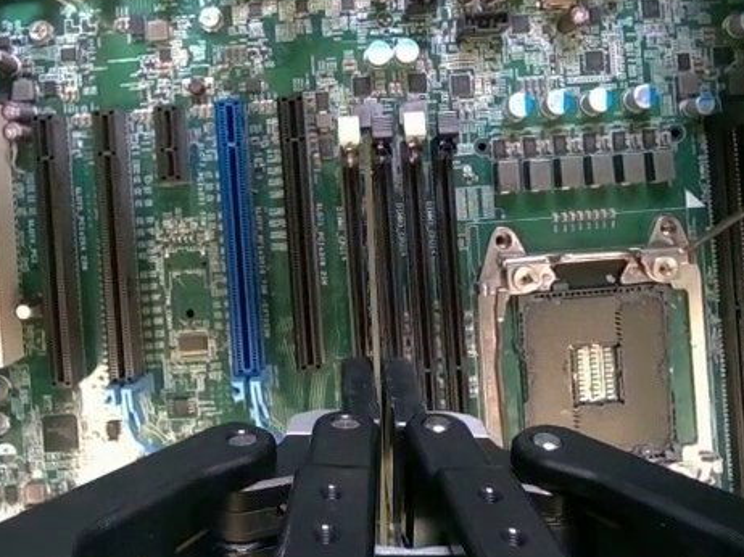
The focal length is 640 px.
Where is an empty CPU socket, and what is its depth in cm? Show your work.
Location: (601, 363)
Edge pixels: (479, 343), (706, 337)
Size in the image = √((706 − 479)² + (343 − 337)²) = 227 px
Real size ≈ 7.8 cm
Distance from the camera = focal length × real size / size in the image = 640 × 7.8 / 227 = 22.0 cm
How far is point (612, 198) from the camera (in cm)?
21.5
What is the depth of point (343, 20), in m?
0.217
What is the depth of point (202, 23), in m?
0.216
